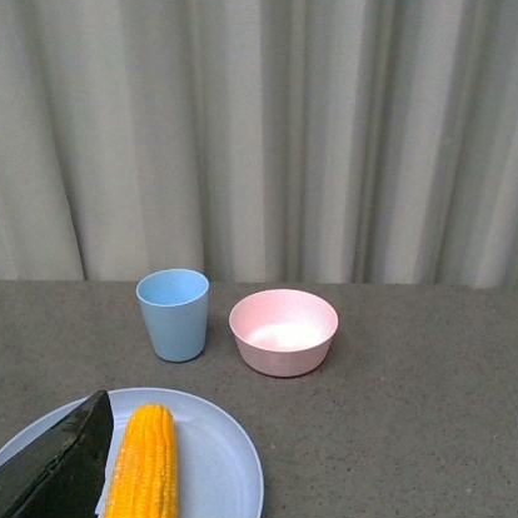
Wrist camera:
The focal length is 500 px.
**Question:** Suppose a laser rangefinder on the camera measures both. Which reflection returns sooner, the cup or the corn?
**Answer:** the corn

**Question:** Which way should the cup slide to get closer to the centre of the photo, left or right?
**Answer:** right

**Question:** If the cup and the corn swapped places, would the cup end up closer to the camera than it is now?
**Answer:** yes

